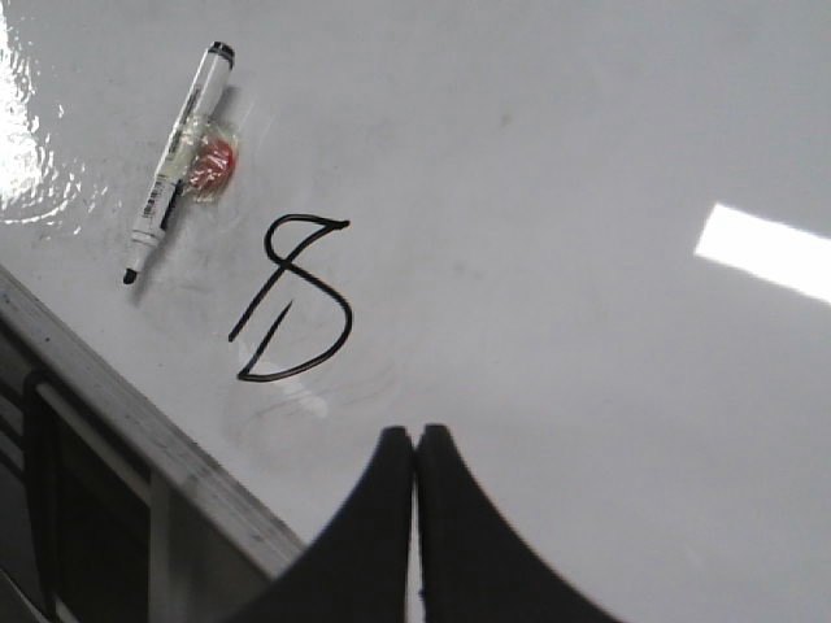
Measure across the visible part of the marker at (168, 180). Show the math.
True size ≈ 13.6 cm
Opposite edges: (127, 283), (224, 43)
Size in pixels = √((224 − 127)² + (283 − 43)²) = 259 px
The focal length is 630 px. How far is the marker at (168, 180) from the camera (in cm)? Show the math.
Depth = focal length × true size / size in pixels = 630 × 13.6 / 259 = 33.1 cm
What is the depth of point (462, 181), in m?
0.291
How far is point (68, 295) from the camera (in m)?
0.345
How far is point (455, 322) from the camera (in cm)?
26.7
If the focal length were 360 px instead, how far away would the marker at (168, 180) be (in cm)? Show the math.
Depth = focal length × true size / size in pixels = 360 × 13.6 / 259 = 18.9 cm
